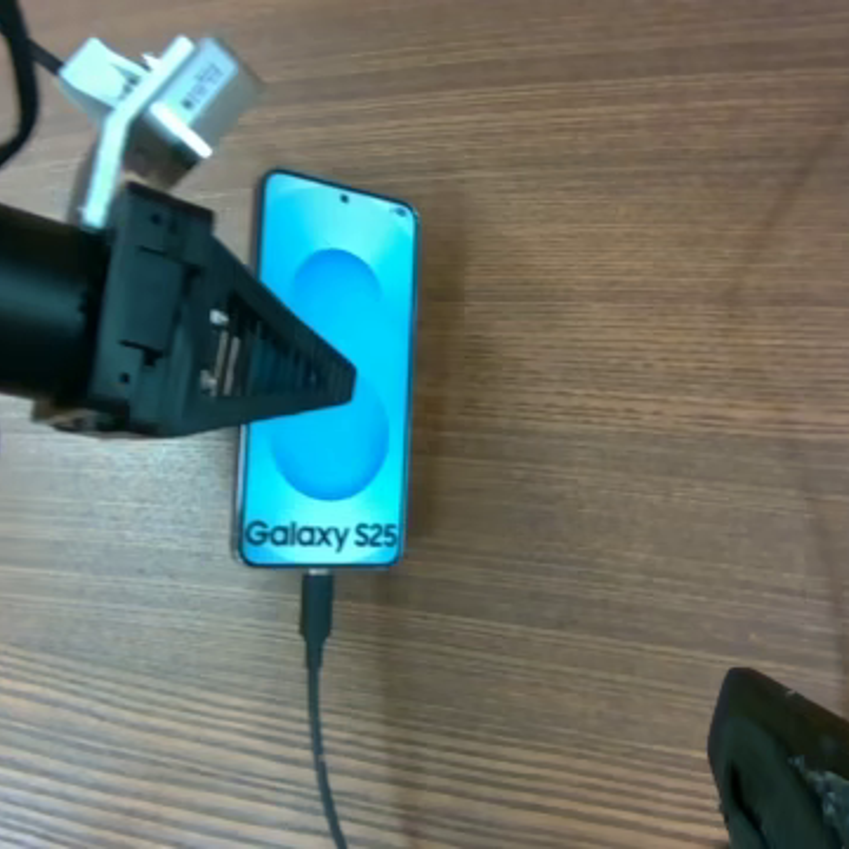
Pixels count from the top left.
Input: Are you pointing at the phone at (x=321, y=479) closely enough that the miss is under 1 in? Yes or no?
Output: no
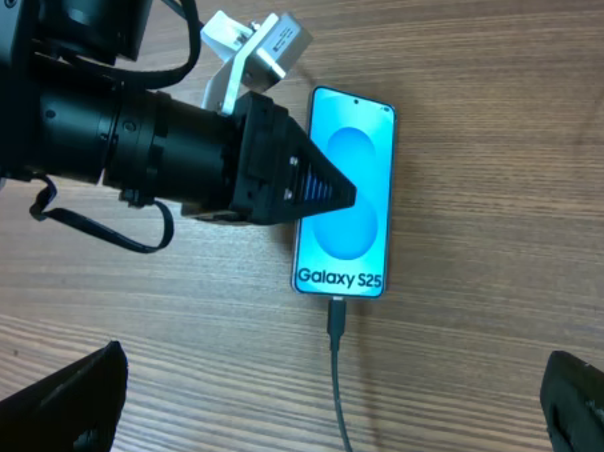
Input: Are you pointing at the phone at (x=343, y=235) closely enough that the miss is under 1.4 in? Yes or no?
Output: no
